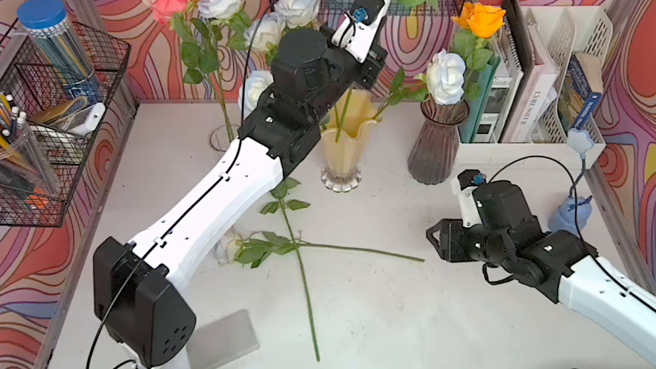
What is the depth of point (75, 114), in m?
0.770
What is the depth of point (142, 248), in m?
0.460
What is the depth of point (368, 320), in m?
0.866
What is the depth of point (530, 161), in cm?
72.6
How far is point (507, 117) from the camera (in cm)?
97.5
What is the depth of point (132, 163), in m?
1.179
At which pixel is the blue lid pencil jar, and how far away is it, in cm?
(45, 21), 70.6 cm
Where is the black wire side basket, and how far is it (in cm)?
(14, 151), 62.7 cm
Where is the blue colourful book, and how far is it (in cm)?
(580, 97), 101.7 cm
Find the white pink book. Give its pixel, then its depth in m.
(543, 82), 0.924 m
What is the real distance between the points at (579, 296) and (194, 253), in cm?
44.0
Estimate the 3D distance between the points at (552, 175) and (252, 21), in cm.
54.6
